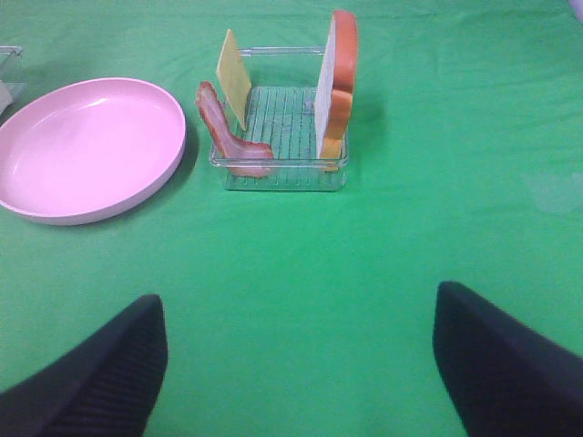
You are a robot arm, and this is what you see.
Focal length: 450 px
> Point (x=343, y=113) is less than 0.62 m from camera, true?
yes
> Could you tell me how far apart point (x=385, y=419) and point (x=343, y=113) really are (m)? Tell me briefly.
0.253 m or so.
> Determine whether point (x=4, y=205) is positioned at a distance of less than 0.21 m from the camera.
no
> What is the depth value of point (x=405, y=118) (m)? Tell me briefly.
About 0.522 m from the camera.
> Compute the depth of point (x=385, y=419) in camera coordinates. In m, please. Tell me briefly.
0.322 m, roughly.
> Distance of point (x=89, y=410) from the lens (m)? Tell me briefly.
Looks like 0.079 m.
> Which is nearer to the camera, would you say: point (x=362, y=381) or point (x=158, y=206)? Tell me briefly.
point (x=362, y=381)
